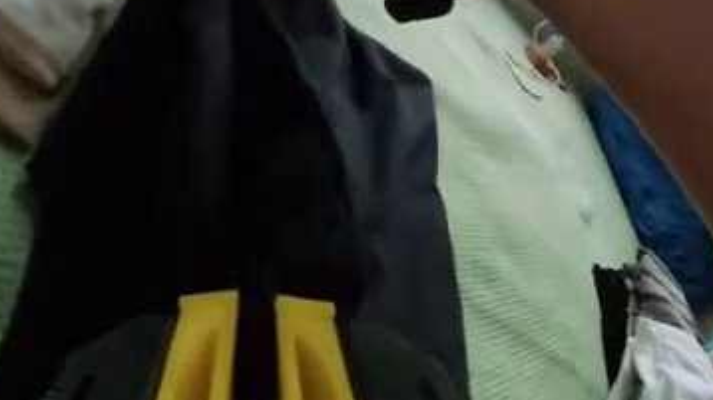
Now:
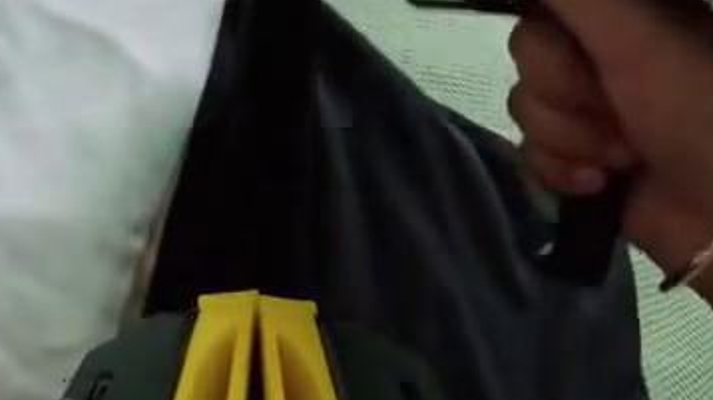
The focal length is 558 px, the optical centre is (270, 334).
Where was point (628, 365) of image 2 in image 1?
[428, 176]
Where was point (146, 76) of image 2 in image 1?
out of view
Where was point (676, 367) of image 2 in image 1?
[464, 209]
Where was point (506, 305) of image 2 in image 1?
[345, 97]
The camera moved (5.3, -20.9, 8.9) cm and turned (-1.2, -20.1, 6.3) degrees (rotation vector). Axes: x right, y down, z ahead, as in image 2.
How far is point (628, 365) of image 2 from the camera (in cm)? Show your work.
Match in image 1: (428, 176)
Lens distortion: too large to triangulate
Depth ≈ 34.1 cm
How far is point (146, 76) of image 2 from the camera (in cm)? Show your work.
Match in image 1: out of view, so can't triangulate
Depth ≈ 25.2 cm
